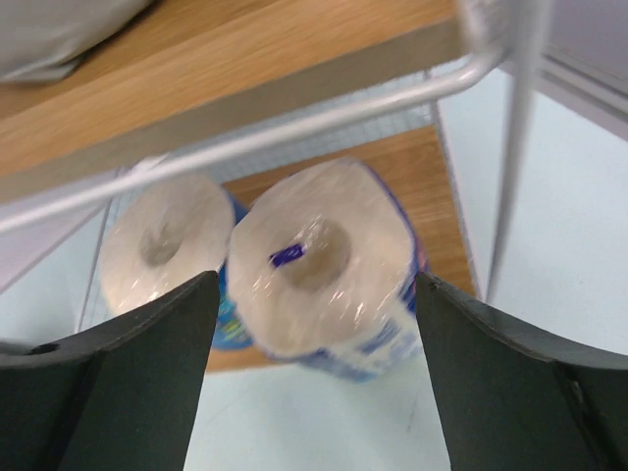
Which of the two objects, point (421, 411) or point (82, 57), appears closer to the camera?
point (82, 57)

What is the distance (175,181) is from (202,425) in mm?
198

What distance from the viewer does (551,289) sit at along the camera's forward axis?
260 millimetres

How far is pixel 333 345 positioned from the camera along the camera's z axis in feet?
0.569

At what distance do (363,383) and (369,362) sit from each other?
83 mm

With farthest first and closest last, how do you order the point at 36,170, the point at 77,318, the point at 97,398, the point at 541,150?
the point at 77,318 > the point at 541,150 > the point at 36,170 > the point at 97,398

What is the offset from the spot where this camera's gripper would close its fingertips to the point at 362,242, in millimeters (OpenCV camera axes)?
(23, -15, 37)

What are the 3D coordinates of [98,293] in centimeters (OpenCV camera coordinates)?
(-24.3, 6.1, 42.0)

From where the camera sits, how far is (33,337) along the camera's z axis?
0.430m

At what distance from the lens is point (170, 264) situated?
24.4 centimetres

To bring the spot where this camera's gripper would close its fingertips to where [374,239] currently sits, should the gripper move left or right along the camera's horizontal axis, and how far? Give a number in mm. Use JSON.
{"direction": "right", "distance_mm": 28}

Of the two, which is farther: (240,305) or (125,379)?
(240,305)

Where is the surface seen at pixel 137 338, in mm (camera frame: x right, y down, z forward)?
(-41, 22, 86)

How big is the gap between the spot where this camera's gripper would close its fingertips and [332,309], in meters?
0.036

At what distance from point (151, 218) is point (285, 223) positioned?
4.57 inches

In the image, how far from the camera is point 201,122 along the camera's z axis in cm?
8.1

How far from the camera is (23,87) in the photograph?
0.102m

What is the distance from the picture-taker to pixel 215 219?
9.67 inches

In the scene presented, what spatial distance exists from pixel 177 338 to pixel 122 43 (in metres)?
0.078

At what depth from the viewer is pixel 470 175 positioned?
31.8 centimetres

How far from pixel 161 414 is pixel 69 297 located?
1.369 ft

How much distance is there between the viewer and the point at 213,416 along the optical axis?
31.2cm

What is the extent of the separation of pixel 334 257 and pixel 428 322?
0.217ft

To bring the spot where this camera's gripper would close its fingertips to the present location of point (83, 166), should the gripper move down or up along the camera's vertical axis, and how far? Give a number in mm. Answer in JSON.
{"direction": "up", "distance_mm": 34}

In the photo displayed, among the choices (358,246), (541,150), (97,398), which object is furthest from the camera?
(541,150)

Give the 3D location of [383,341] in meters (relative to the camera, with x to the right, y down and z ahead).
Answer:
(0.032, 0.051, 0.188)

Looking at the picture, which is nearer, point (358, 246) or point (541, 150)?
point (358, 246)
